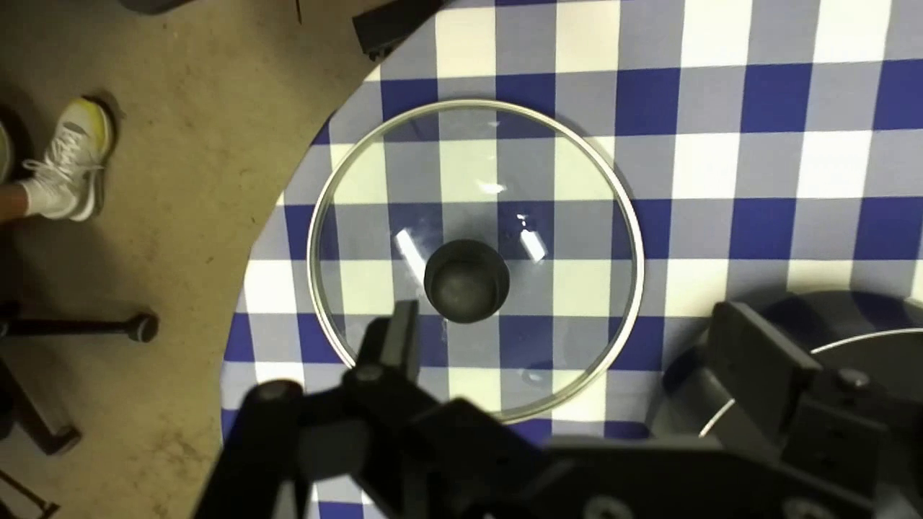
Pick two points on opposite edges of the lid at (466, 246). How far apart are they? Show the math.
True size ≈ 25.0 cm
Opposite edges: (321, 194), (638, 308)
Size in the image = √((638 - 321)² + (308 - 194)²) = 337 px
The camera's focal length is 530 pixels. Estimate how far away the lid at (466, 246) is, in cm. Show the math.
Depth = focal length × true size / size in the image = 530 × 25.0 / 337 = 39.3 cm
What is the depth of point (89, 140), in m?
1.12
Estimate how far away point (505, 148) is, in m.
0.38
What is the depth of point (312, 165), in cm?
39.5
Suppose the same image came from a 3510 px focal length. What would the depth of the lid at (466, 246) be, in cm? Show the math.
Depth = focal length × true size / size in the image = 3510 × 25.0 / 337 = 260.4 cm
